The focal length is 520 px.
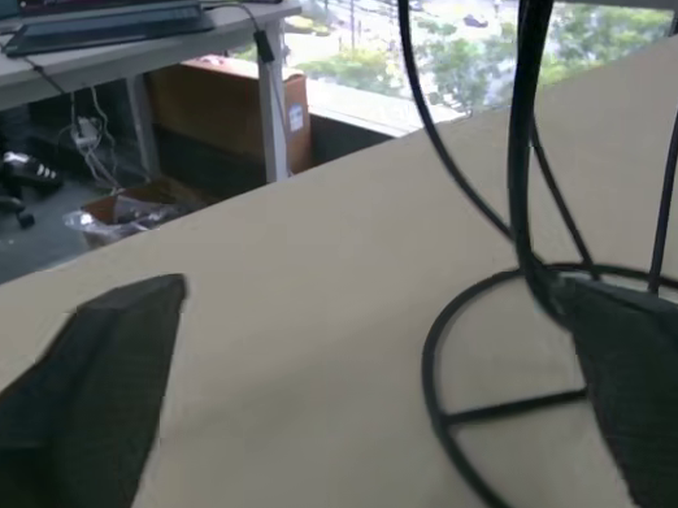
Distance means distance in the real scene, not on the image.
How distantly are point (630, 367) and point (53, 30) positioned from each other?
98.3 centimetres

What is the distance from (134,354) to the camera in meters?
0.07

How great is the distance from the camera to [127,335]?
74 millimetres

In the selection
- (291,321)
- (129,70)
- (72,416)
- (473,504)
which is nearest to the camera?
(72,416)

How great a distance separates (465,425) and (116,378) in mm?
118

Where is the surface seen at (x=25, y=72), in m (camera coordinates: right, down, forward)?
(-0.435, -0.253, 0.694)

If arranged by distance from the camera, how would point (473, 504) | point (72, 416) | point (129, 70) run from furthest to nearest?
point (129, 70)
point (473, 504)
point (72, 416)

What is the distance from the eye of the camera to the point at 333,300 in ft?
0.69

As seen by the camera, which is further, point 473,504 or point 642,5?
point 642,5

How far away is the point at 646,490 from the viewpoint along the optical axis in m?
0.07

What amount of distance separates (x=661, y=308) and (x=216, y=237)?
0.691 ft

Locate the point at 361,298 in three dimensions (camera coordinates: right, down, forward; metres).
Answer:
(0.009, 0.018, 0.211)

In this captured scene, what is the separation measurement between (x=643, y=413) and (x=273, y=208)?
22.6cm

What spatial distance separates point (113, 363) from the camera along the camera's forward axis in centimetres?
6.9

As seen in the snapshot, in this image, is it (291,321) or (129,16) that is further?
(129,16)

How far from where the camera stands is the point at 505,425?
158mm

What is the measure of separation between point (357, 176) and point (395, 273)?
9.9cm

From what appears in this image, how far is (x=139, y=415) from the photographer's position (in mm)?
75

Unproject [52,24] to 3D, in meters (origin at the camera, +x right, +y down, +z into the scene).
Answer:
(-0.480, -0.386, 0.839)

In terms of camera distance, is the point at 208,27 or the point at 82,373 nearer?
the point at 82,373

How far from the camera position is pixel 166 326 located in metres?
0.09

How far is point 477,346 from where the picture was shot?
0.19 meters

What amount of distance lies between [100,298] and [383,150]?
0.900 feet
